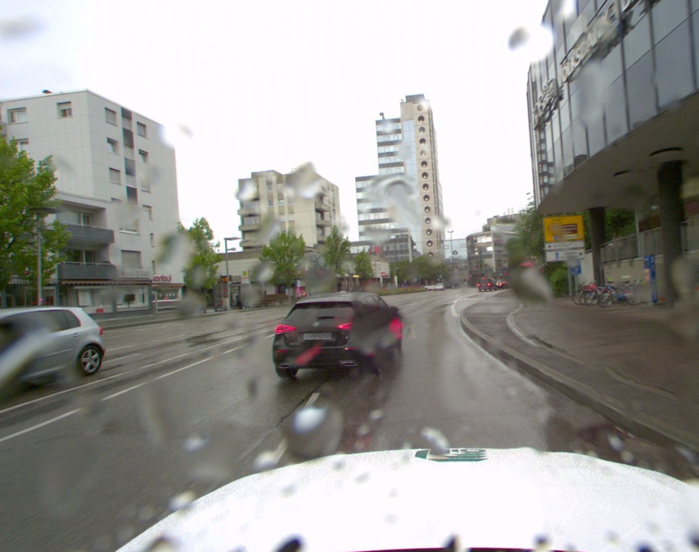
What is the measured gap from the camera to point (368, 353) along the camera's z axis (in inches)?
263

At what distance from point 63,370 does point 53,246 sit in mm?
21556

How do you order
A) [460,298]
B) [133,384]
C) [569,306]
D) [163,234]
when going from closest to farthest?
[133,384]
[569,306]
[460,298]
[163,234]

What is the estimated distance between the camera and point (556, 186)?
53.4 feet

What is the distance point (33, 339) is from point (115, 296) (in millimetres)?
32429

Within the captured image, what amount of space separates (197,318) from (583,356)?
2807 centimetres

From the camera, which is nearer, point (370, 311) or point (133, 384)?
point (370, 311)

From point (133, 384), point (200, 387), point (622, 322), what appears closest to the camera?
point (200, 387)

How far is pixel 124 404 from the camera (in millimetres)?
7321

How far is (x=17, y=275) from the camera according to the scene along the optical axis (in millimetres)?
27716

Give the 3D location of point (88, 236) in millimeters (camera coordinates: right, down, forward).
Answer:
(-18107, -2770, 36573)

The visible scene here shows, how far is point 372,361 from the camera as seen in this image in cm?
672

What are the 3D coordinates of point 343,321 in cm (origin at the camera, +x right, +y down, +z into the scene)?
(-1, 69, 681)

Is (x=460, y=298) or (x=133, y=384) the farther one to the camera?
(x=460, y=298)

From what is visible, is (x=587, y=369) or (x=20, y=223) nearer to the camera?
(x=587, y=369)

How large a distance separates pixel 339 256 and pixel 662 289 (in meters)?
54.9

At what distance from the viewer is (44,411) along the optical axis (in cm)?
740

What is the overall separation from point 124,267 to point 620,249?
3685cm

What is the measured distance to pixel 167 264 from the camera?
51.5 m

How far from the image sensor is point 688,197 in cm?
1535

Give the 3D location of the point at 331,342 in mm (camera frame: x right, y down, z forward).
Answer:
(-185, 990, 6675)

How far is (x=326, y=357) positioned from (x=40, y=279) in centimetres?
2365

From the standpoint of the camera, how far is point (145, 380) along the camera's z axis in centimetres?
914
